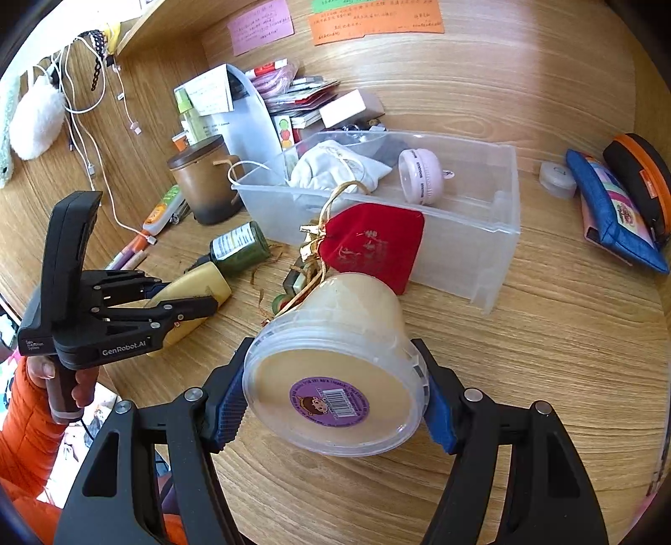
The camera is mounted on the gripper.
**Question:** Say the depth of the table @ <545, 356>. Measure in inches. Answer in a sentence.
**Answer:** The z-distance from the camera to the table @ <545, 356> is 5.2 in.

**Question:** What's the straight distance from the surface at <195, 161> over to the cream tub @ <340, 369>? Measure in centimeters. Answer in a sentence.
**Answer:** Measured point to point, the surface at <195, 161> and the cream tub @ <340, 369> are 31.8 cm apart.

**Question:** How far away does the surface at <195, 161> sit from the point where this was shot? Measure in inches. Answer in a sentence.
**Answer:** The depth of the surface at <195, 161> is 10.8 in.

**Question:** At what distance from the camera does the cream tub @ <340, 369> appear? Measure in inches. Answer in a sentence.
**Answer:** The depth of the cream tub @ <340, 369> is 3.1 in.

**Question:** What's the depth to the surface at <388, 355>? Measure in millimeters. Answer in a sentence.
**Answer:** Measured from the camera, the surface at <388, 355> is 75 mm away.

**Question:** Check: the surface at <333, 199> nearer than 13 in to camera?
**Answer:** yes

